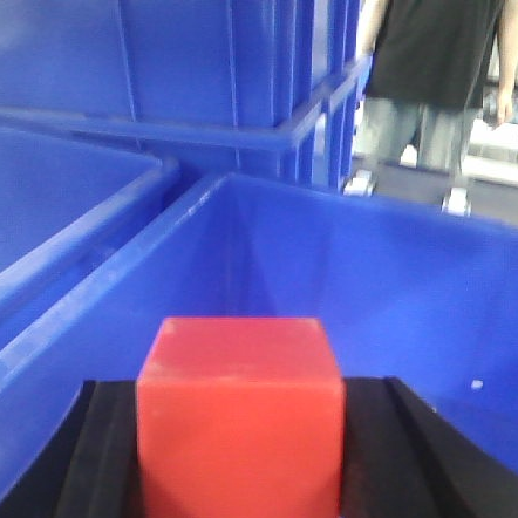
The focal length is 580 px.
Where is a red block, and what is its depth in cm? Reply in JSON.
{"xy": [242, 435], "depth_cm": 9.5}
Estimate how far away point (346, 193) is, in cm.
46.2
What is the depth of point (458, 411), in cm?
49.1
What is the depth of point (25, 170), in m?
0.55
